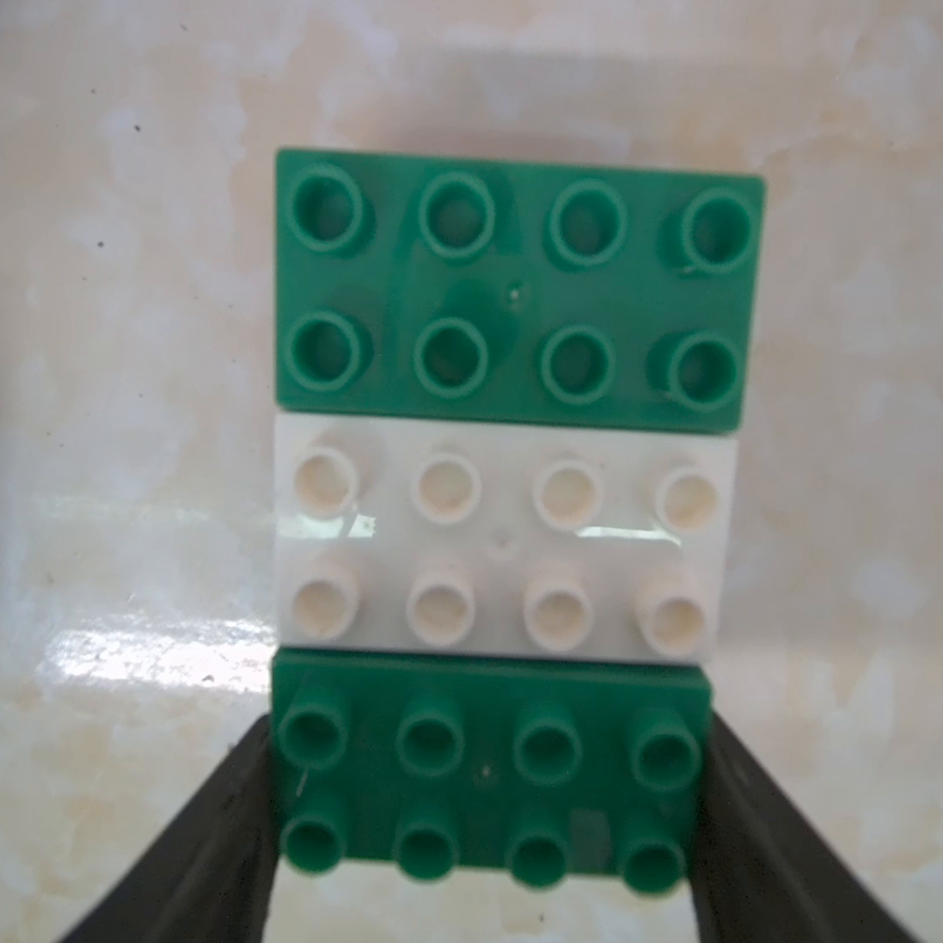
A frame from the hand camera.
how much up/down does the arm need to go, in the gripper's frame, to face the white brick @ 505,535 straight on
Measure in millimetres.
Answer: up: 40
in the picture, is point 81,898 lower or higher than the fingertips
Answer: lower
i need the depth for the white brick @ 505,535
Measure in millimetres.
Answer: 79
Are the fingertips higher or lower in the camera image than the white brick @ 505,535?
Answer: lower
